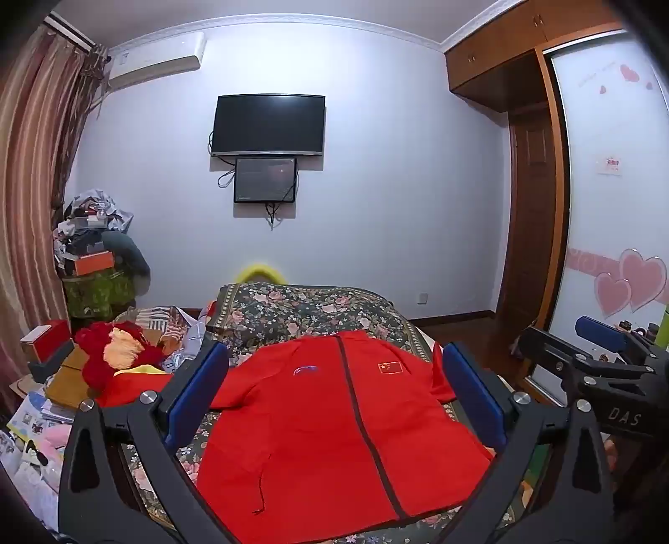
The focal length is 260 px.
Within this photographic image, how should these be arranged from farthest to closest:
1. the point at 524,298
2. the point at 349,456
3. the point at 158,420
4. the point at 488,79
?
the point at 524,298 → the point at 488,79 → the point at 349,456 → the point at 158,420

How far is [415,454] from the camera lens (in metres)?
0.305

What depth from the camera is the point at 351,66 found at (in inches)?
57.26

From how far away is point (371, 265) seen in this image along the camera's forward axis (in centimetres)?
186.1

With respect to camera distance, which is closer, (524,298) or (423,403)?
(423,403)

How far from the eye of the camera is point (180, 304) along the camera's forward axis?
160.8 centimetres

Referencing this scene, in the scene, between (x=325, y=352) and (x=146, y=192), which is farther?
(x=146, y=192)

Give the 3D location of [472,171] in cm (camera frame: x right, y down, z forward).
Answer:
(118.1, -85.8, 186.7)

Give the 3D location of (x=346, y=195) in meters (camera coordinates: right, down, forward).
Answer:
(0.077, -0.515, 1.695)

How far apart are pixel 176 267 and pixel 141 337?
1.093 m

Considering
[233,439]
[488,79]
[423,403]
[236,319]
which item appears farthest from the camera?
[488,79]

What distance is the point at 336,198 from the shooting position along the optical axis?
5.533 ft

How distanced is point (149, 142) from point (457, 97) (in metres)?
2.481

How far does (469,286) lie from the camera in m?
2.125

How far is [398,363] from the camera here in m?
0.612

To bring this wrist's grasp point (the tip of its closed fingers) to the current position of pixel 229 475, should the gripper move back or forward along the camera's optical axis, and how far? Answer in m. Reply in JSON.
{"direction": "forward", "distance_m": 0.158}

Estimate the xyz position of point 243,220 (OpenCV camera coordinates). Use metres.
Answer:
(-0.603, -0.332, 1.584)

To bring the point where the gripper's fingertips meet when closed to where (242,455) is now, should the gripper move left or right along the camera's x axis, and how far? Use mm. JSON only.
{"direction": "left", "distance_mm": 162}

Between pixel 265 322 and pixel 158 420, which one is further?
pixel 265 322

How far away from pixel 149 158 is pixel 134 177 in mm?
178

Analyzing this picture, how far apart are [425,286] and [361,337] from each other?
4.655 ft

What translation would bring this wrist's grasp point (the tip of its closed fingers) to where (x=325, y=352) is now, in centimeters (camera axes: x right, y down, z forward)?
(-2.5, 18.0, 52.1)

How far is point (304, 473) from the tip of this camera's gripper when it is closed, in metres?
0.308

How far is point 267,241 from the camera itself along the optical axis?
1655mm

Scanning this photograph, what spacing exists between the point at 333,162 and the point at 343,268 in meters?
0.741

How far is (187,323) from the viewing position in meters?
1.009

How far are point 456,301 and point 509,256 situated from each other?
663 mm
